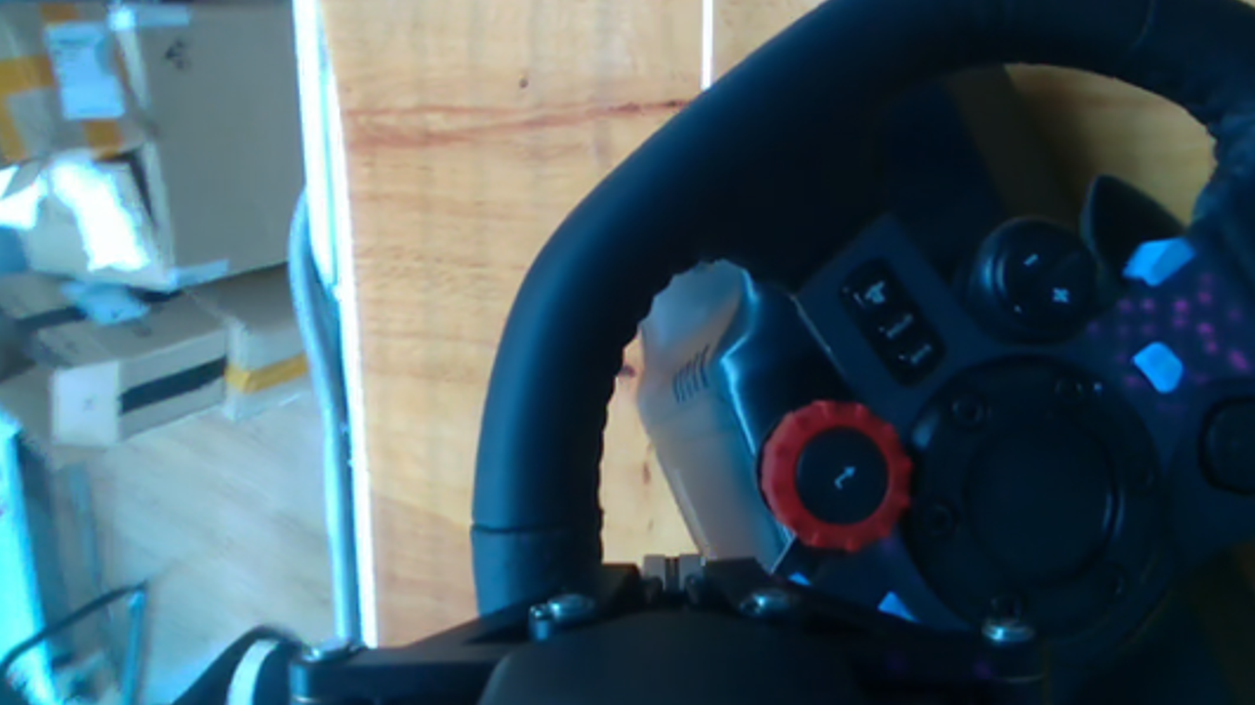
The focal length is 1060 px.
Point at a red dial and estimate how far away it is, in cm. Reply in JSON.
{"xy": [824, 425], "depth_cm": 26.3}
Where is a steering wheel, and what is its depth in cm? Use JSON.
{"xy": [739, 187], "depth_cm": 25.2}
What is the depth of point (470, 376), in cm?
60.0
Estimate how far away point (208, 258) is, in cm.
154.9
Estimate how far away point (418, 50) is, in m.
0.564
